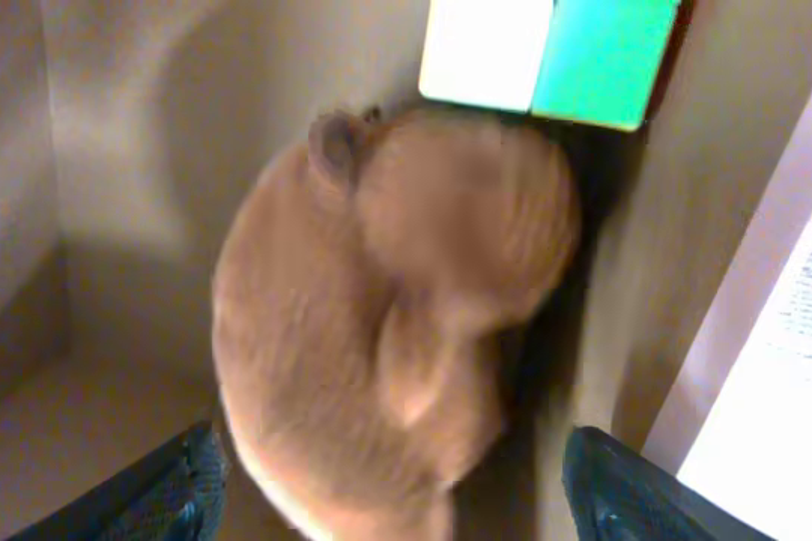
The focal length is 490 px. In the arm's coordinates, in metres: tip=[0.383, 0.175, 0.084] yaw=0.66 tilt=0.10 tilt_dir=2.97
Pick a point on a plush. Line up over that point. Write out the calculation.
Plush: at (391, 302)
Spot straight below the gripper: (404, 401)
Gap right in the image ≈ -0.004 m
Gap up in the image ≈ 0.021 m
Image right, in the arm's axes = (cos(yaw), sin(yaw)) = (cos(0.66), sin(0.66)) = (0.790, 0.613)
Image up, in the arm's axes = (-sin(yaw), cos(yaw)) = (-0.613, 0.790)
Move = gap right · image right + gap up · image up = -0.004 · (0.790, 0.613) + 0.021 · (-0.613, 0.790) = (-0.016, 0.014) m
Target = tip + move = (0.383, 0.175) + (-0.016, 0.014) = (0.367, 0.189) m
Length of the move = √((-0.016)² + 0.014²) = 0.021 m
Lined up before the move (within 0.02 m)? 0.021 ≥ 0.02, so no
